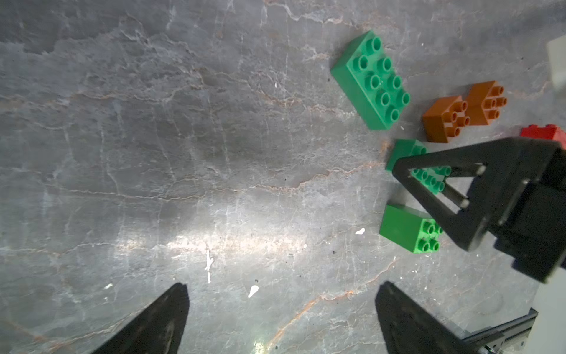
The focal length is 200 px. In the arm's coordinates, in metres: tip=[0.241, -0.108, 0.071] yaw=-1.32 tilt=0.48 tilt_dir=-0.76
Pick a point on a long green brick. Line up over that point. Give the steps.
Long green brick: pixel (370, 81)
Going straight down, the gripper lands at: (247, 231)
Offset right in the picture ≈ 0.087 m
Offset up in the picture ≈ 0.103 m
Picture right, in the arm's axes = (cos(yaw), sin(yaw)) = (cos(-1.32), sin(-1.32)) = (0.248, -0.969)
Picture up, in the arm's axes = (-sin(yaw), cos(yaw)) = (0.969, 0.248)
Move = offset right × picture right + offset up × picture up = 0.087 × (0.248, -0.969) + 0.103 × (0.969, 0.248) = (0.121, -0.059) m
New position = tip + move = (0.241, -0.108) + (0.121, -0.059) = (0.362, -0.167) m
Length of the move = √(0.121² + (-0.059)²) = 0.135 m
Lined up before moving (within 0.02 m)? 0.135 ≥ 0.02, so no
